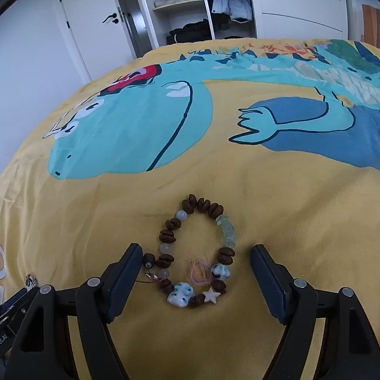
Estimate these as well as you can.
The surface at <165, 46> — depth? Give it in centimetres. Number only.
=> 66.2
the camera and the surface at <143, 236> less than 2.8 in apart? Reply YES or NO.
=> NO
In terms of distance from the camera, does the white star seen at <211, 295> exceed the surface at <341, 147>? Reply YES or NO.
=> NO
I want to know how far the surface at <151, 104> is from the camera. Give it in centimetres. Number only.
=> 26.4
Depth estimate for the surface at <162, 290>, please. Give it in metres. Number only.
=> 0.101
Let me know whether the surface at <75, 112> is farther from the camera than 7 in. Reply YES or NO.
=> YES
